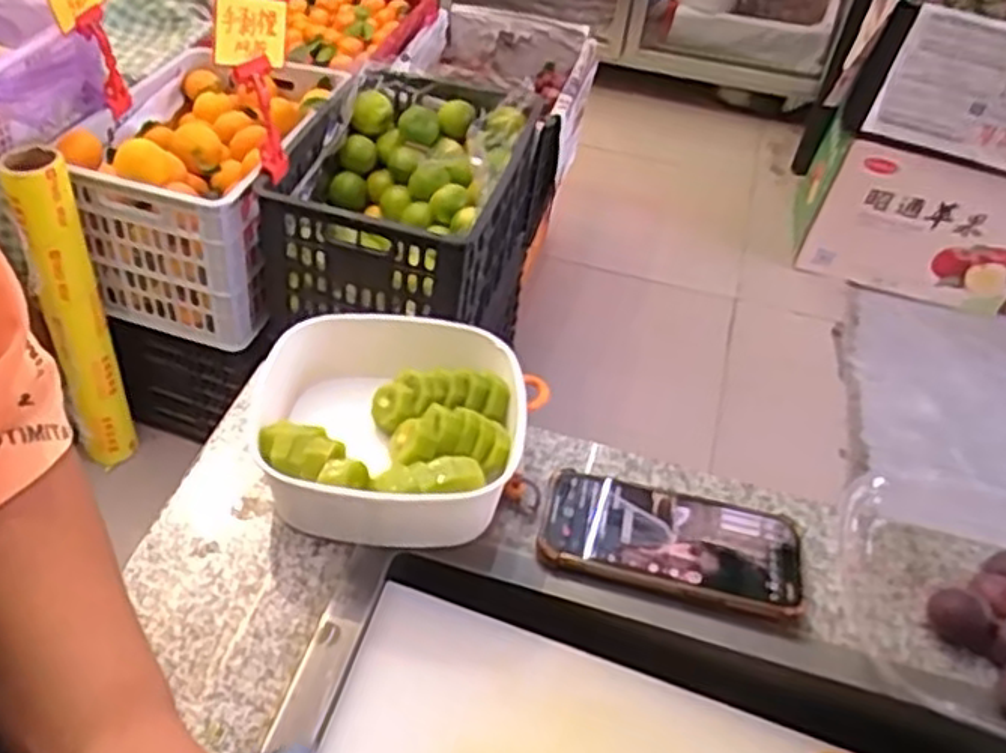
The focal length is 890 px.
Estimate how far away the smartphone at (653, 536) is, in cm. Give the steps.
Opposite edges: (540, 512), (802, 572)
Physical size across the line of sight ~ 16.8 cm
Size in the image = sqrt((802 - 540)**2 + (572 - 512)**2) = 269 px
Depth = focal length * physical size / size in the image = 890 * 16.8 / 269 = 55.6 cm
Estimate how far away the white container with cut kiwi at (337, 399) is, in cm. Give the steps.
Opposite edges: (250, 419), (528, 419)
Physical size across the line of sight ~ 18.9 cm
Size in the image = 528 - 250 = 278 px
Depth = focal length * physical size / size in the image = 890 * 18.9 / 278 = 60.5 cm
